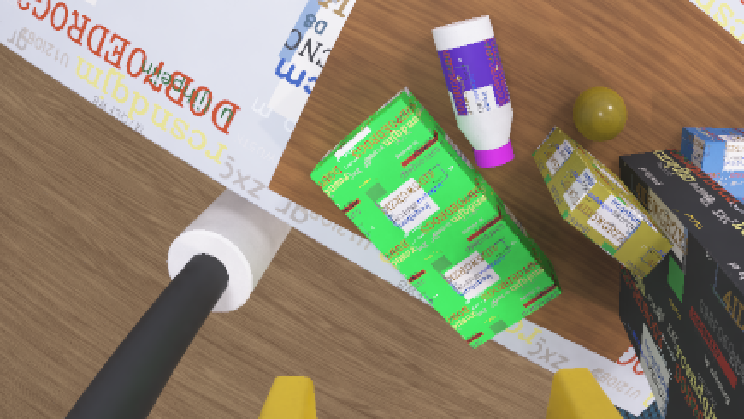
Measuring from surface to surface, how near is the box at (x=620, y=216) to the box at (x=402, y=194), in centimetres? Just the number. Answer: 4.4
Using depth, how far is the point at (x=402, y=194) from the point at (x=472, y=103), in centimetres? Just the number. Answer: 8.4
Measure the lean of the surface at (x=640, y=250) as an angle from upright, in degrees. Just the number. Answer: 90
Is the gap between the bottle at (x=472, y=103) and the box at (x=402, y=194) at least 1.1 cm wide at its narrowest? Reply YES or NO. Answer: NO
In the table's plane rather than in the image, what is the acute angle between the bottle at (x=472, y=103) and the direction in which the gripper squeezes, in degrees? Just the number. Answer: 74
